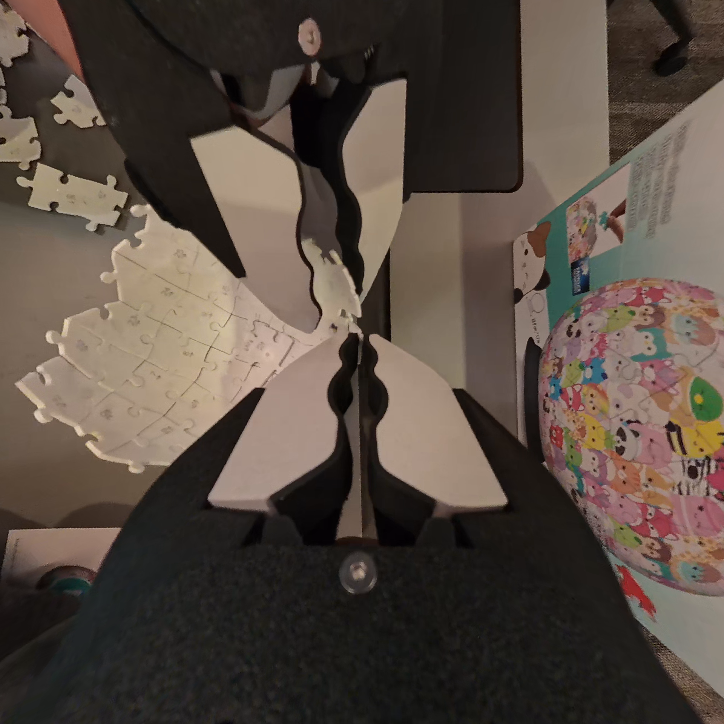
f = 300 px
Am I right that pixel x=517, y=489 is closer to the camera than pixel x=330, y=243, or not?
Yes.
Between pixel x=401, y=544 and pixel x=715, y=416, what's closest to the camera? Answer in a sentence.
In this photo, of pixel x=401, y=544 and pixel x=715, y=416, the one closer to the camera is pixel x=715, y=416.
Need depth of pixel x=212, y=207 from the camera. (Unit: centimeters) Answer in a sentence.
In camera coordinates, pixel x=212, y=207 has a depth of 8.6 centimetres.
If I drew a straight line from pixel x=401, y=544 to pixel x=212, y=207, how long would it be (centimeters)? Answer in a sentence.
In the real scene, pixel x=401, y=544 and pixel x=212, y=207 are separated by 21.9 centimetres, point to point.
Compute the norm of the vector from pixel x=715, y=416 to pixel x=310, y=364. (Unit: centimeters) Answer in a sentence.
The 3D distance between pixel x=715, y=416 and pixel x=310, y=364 comes to 13.1 centimetres.
